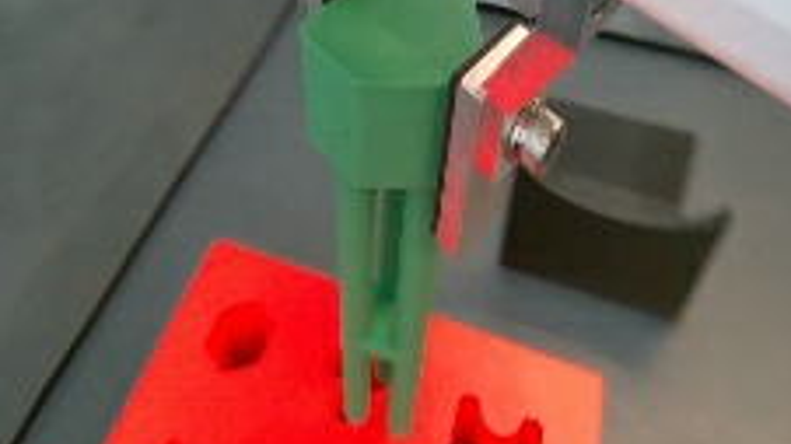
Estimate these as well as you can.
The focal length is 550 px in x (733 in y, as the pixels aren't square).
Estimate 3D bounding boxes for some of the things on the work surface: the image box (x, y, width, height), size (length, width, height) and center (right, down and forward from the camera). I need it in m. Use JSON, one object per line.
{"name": "black curved holder", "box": [500, 101, 232, 217], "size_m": [0.113, 0.105, 0.062], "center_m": [0.143, -0.010, 0.379]}

